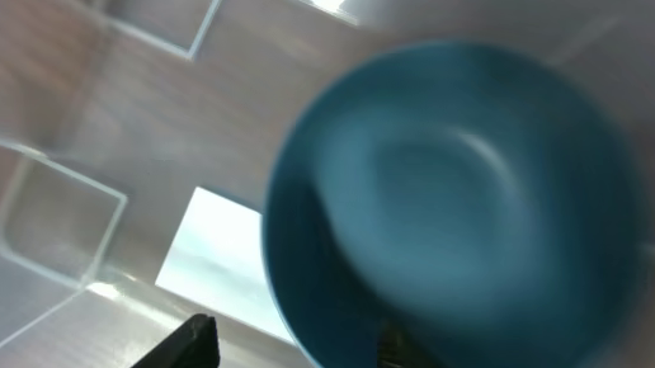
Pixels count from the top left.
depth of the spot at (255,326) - 10.6in
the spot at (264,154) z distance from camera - 10.8in
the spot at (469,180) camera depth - 9.8in
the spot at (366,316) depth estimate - 9.0in
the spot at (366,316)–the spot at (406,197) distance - 2.9in
